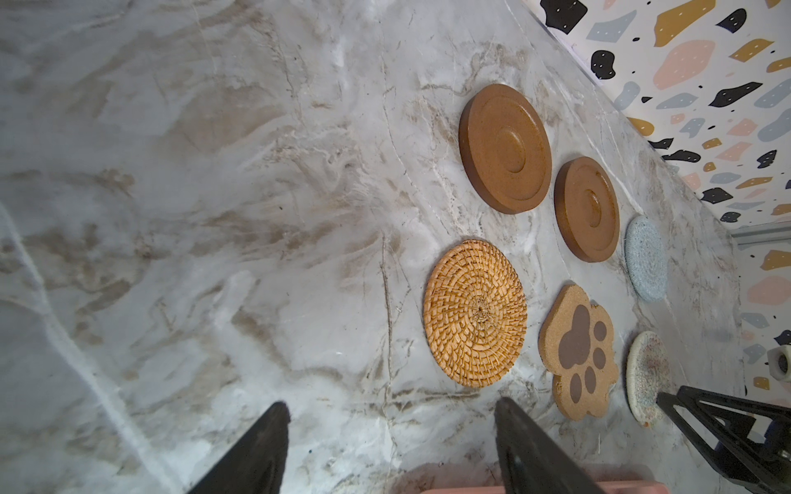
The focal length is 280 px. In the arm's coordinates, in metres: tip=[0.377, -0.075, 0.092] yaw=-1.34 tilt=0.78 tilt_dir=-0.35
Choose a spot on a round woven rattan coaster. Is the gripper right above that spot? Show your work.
Round woven rattan coaster: pixel (473, 304)
Going straight down, the gripper lands at: (326, 368)
Error right in the image ≈ 0.113 m
Error up in the image ≈ 0.034 m
Image right, in the arm's axes = (cos(yaw), sin(yaw)) = (cos(-1.34), sin(-1.34)) = (0.229, -0.973)
Image up, in the arm's axes = (-sin(yaw), cos(yaw)) = (0.973, 0.229)
Move = error right × image right + error up × image up = 0.113 × (0.229, -0.973) + 0.034 × (0.973, 0.229) = (0.059, -0.102) m
Goal = tip + move = (0.377, -0.075) + (0.059, -0.102) = (0.436, -0.177) m
Length of the move = √(0.059² + (-0.102)²) = 0.118 m
Lined up (within 0.02 m)? 0.118 ≥ 0.02, so no
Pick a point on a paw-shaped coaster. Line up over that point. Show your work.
Paw-shaped coaster: pixel (575, 340)
Going straight down, the gripper lands at: (326, 368)
Error right in the image ≈ 0.242 m
Error up in the image ≈ 0.002 m
Image right, in the arm's axes = (cos(yaw), sin(yaw)) = (cos(-1.34), sin(-1.34)) = (0.229, -0.973)
Image up, in the arm's axes = (-sin(yaw), cos(yaw)) = (0.973, 0.229)
Move = error right × image right + error up × image up = 0.242 × (0.229, -0.973) + 0.002 × (0.973, 0.229) = (0.057, -0.235) m
Goal = tip + move = (0.377, -0.075) + (0.057, -0.235) = (0.434, -0.310) m
Length of the move = √(0.057² + (-0.235)²) = 0.242 m
Lined up before the move (within 0.02 m)? 0.242 ≥ 0.02, so no
